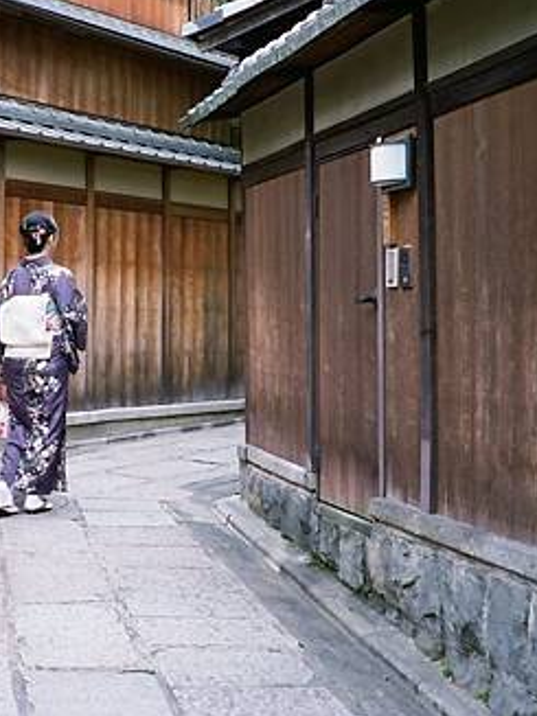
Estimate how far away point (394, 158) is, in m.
6.465
